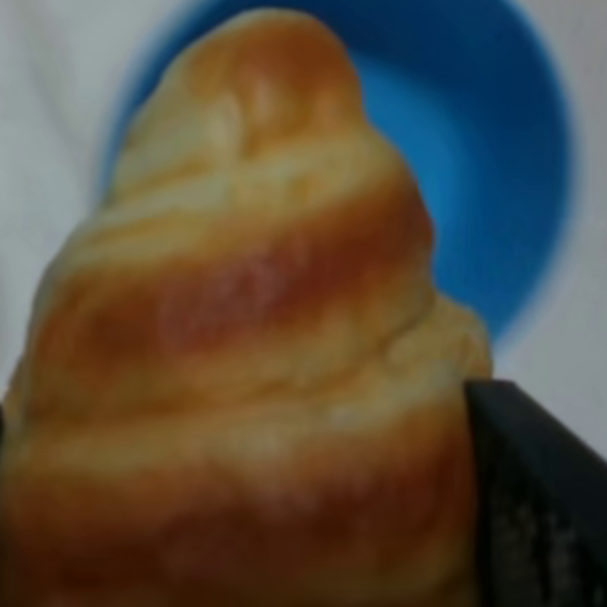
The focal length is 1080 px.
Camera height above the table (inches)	11
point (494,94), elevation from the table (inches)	1
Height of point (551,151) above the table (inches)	2
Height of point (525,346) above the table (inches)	0
